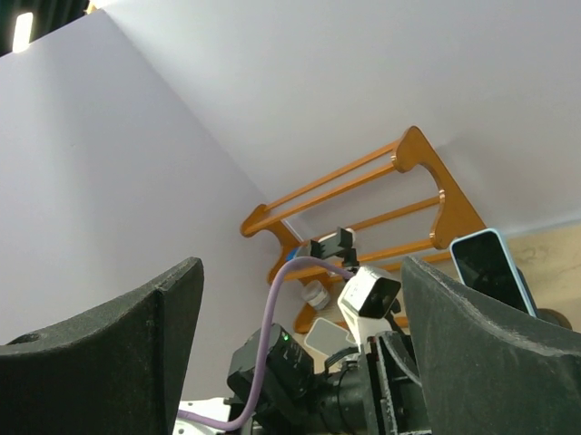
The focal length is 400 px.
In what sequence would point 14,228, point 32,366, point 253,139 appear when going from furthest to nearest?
point 253,139 → point 14,228 → point 32,366

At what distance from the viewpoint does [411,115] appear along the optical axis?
70.8 cm

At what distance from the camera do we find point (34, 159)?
0.815 meters

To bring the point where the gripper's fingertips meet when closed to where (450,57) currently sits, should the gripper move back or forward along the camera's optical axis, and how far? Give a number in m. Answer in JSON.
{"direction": "forward", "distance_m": 0.458}

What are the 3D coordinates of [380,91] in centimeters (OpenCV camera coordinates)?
(16.3, -22.7, 70.9)

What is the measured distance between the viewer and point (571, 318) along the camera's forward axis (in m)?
0.532

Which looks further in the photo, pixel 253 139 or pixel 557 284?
pixel 253 139

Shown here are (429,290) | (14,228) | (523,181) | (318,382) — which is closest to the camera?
(429,290)

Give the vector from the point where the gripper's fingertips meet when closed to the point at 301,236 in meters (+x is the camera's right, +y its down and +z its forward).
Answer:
(0.028, 0.034, 0.932)

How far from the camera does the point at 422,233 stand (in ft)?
2.557

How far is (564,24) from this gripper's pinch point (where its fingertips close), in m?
0.576

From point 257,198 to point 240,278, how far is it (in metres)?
0.222

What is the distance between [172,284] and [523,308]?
51.8 cm

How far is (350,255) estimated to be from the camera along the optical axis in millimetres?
580

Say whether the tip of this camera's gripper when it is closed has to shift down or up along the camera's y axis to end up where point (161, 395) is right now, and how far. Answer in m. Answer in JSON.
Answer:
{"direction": "down", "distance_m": 0.030}

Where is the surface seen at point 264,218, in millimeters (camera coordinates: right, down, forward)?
(-64, 4, 997)

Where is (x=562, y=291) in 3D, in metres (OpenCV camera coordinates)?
(0.413, 0.112, 0.575)

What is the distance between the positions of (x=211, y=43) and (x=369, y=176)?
454mm

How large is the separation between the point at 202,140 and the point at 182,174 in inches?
4.46

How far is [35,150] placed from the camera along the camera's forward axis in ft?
2.693

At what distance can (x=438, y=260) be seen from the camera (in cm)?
80.7

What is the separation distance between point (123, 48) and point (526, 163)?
3.015 feet

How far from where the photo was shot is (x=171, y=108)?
1002mm

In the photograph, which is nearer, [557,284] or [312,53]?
[557,284]

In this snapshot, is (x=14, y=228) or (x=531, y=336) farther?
(x=14, y=228)

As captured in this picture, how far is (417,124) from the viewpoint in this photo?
71.3cm

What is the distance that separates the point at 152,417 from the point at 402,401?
0.251m
